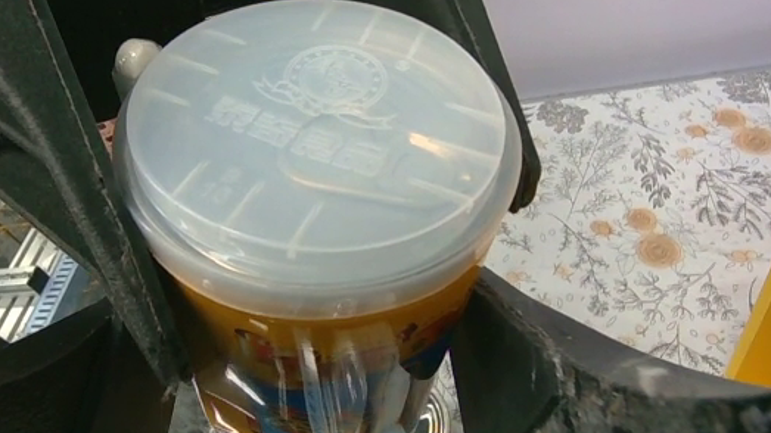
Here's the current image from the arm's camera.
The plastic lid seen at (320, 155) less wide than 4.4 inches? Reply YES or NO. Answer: YES.
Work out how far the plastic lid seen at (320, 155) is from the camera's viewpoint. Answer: 3.3 inches.
